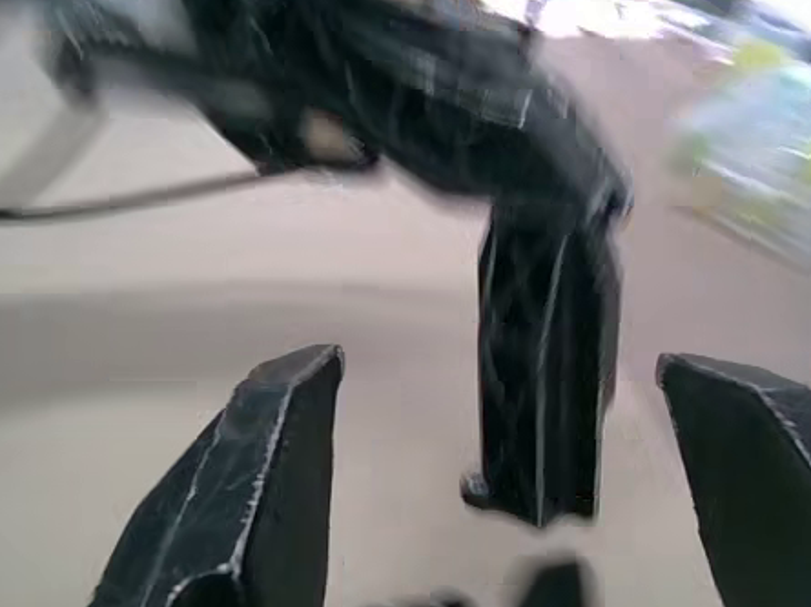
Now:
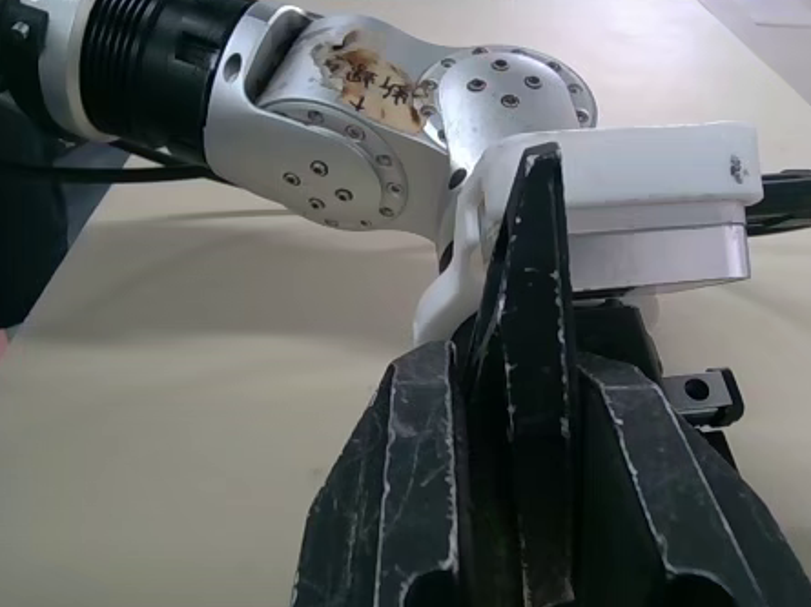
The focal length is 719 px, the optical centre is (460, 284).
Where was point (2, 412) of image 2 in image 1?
out of view
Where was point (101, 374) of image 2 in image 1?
out of view
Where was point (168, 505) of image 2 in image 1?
out of view
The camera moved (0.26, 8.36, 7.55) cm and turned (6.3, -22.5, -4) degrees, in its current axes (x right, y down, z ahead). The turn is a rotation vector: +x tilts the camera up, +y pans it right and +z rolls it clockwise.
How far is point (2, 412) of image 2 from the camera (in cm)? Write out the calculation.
Same point in image 1: out of view, so can't triangulate
Depth ≈ 21.3 cm
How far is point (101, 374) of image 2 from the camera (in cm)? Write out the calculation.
Same point in image 1: out of view, so can't triangulate
Depth ≈ 22.9 cm
